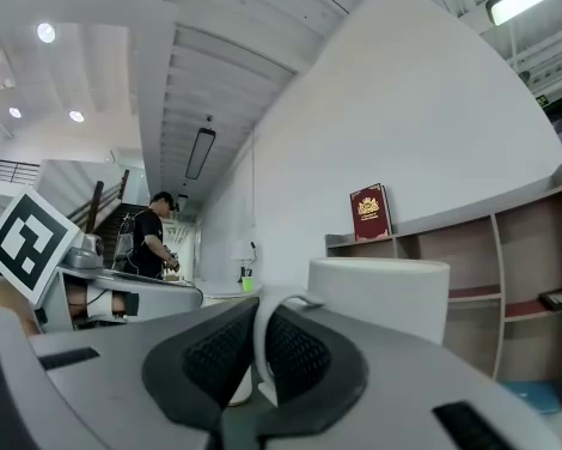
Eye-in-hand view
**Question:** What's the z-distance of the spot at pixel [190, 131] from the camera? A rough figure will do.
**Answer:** 204 centimeters

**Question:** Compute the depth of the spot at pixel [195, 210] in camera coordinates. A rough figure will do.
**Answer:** 431 centimeters

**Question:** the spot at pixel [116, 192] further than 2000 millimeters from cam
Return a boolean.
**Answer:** True

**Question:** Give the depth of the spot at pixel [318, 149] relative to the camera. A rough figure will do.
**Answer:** 109 centimeters

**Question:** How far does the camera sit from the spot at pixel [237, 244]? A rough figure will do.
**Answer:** 154 centimeters

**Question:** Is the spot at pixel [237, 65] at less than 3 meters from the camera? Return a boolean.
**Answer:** True

